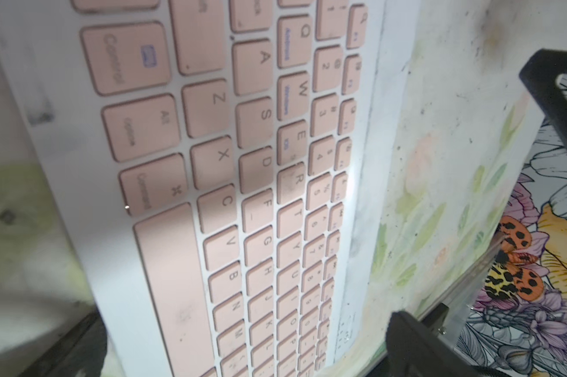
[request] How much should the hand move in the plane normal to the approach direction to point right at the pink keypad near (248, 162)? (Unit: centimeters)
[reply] 0.1 cm to the left, 4.0 cm up.
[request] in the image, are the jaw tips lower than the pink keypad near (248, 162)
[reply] Yes.
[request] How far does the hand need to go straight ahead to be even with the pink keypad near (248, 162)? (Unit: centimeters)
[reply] 3.5 cm.
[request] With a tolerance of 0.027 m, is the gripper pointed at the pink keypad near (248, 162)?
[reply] No.
